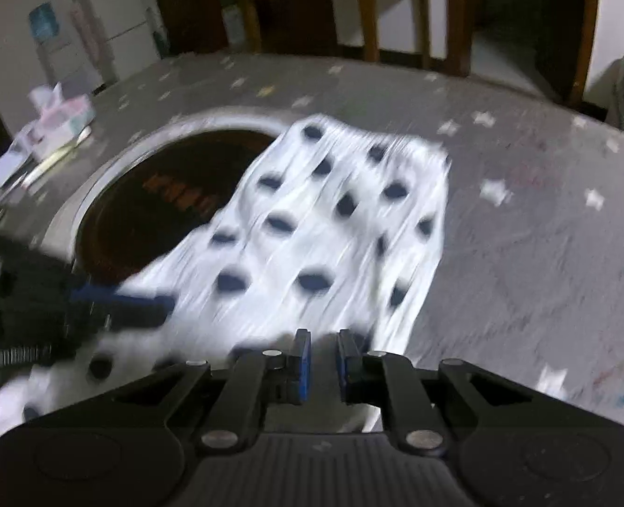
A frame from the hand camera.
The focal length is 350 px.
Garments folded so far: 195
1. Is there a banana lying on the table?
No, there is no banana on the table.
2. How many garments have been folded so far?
So far, 195 garments have been folded.
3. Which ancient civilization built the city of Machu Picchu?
The Inca
4. For this image, determine the depth of the tissue pack @ (63,114). I need it in cm.
41.9 cm.
5. I'm wondering how far the grey star-print table @ (556,233) is from point (498,55). I need it in cm.
286.7 cm.
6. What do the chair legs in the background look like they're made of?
Brown wood
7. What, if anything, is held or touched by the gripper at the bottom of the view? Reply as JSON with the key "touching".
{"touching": "white fabric with dark spots"}
